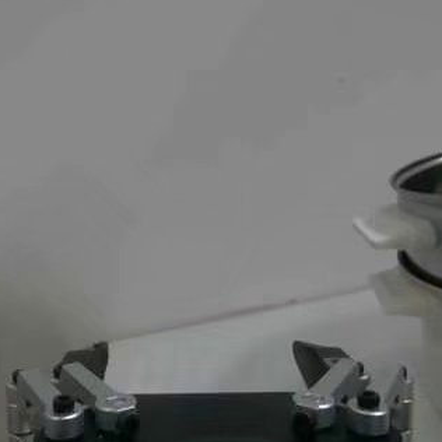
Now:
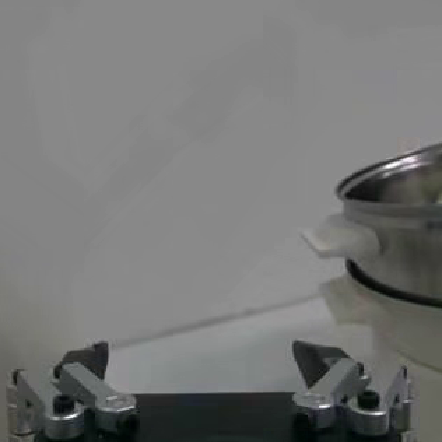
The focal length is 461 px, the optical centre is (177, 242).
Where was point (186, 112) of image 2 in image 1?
[236, 101]
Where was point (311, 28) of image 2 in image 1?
[367, 15]
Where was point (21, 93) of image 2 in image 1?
[75, 81]
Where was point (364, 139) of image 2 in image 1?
[419, 129]
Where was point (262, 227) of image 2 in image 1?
[309, 217]
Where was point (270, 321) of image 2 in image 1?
[314, 311]
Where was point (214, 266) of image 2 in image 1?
[259, 255]
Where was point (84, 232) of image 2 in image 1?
[132, 219]
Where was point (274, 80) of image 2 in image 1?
[327, 69]
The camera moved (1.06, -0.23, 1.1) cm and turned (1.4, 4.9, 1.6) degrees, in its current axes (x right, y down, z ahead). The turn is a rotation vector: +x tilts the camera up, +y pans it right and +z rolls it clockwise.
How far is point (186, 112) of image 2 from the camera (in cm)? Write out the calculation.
Same point in image 1: (236, 101)
Lens distortion: small
Corrected for the turn = (236, 101) rotated by (-1.4, -4.9, -1.6) degrees = (192, 113)
Shift in x = 192 - 186 = 6 px, too small to triangulate
Depth by eye ~ 68.0 cm
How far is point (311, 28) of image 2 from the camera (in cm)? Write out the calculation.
Same point in image 1: (367, 15)
Lens distortion: small
Corrected for the turn = (367, 15) rotated by (-1.4, -4.9, -1.6) degrees = (315, 31)
Shift in x = 315 - 311 = 4 px, too small to triangulate
Depth by eye ~ 65.4 cm
